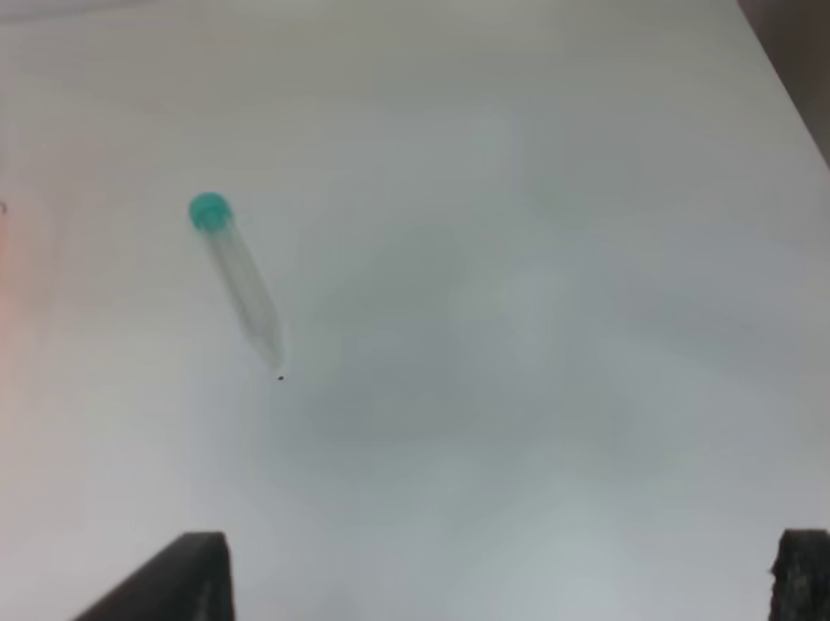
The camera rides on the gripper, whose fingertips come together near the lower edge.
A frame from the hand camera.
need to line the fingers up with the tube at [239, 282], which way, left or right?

Hmm, left.

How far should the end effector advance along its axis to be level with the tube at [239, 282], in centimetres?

36.5 cm more.

